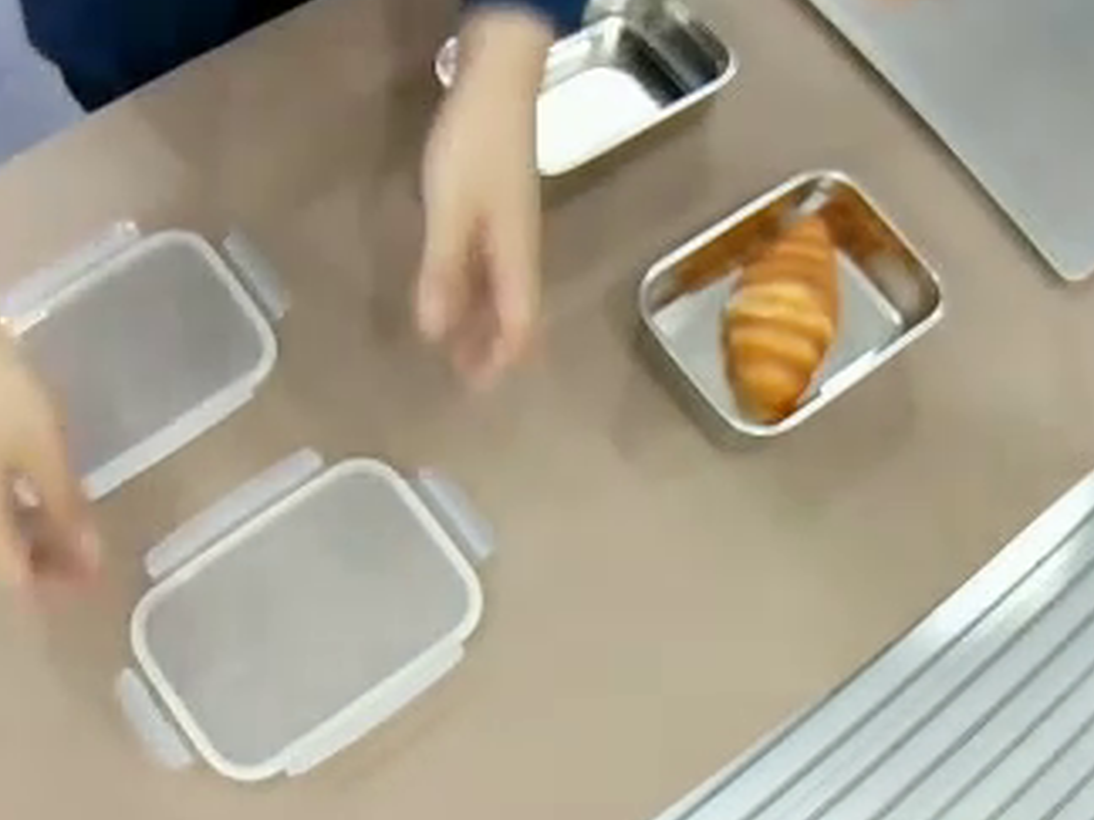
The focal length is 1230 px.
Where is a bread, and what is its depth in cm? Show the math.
Location: (781, 315)
Edge pixels: (724, 320), (839, 320)
Size in the image = 839 - 724 = 115 px
True size ≈ 7.2 cm
Depth = focal length · true size / size in the image = 1230 · 7.2 / 115 = 77.0 cm
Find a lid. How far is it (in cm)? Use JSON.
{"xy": [150, 332], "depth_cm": 73.7}
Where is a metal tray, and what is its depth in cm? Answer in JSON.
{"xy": [1082, 113], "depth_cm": 86.3}
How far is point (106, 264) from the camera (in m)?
0.74
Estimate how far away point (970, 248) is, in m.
0.81
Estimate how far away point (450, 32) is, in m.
0.83
